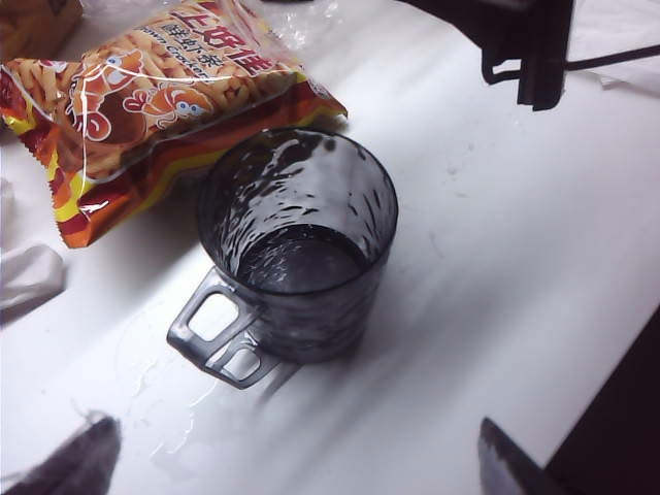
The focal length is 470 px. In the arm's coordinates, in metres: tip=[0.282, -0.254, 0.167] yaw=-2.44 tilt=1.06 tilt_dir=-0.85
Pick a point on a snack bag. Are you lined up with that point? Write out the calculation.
Snack bag: pixel (156, 98)
Spot straight below the gripper: below the image
Error right in the image ≈ -0.089 m
Error up in the image ≈ 0.173 m
Image right, in the arm's axes = (cos(yaw), sin(yaw)) = (cos(-2.44), sin(-2.44)) = (-0.764, -0.645)
Image up, in the arm's axes = (-sin(yaw), cos(yaw)) = (0.645, -0.764)
Move = error right * image right + error up * image up = -0.089 * (-0.764, -0.645) + 0.173 * (0.645, -0.764) = (0.180, -0.075) m
Goal = tip + move = (0.282, -0.254) + (0.180, -0.075) = (0.462, -0.329) m
Distance to move = sqrt(0.180^2 + (-0.075)^2) = 0.195 m
Lined up (within 0.02 m)? 0.195 >= 0.02, so no
